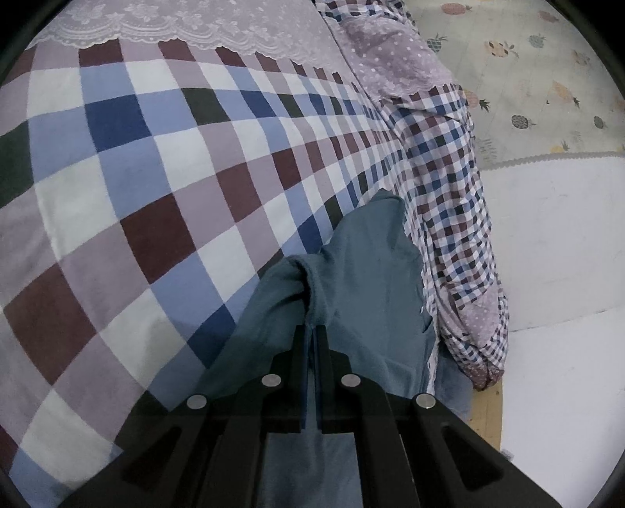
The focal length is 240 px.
Estimate the distance between the camera and the spot at pixel (458, 251).
[a] 59.0 cm [b] 198.3 cm [c] 88.4 cm [d] 132.4 cm
a
Could you estimate how far the spot at pixel (232, 145) is from the camera?
[a] 5.3 cm [b] 10.7 cm
b
Who is nearer to the camera, the spot at pixel (505, 304) or the spot at pixel (251, 250)?
[a] the spot at pixel (505, 304) [b] the spot at pixel (251, 250)
b
the depth at the spot at pixel (481, 347)?
[a] 34.7 cm [b] 71.8 cm
b
Report the depth value at the spot at pixel (376, 269).
[a] 108.8 cm [b] 50.6 cm [c] 23.5 cm
c
Is the spot at pixel (160, 302) nearer than 3.2 cm to the camera or not?
[a] No [b] Yes
a
Work out how far the spot at pixel (458, 251) is from the spot at pixel (481, 347).
[a] 21.4 cm [b] 45.2 cm [c] 95.6 cm
b
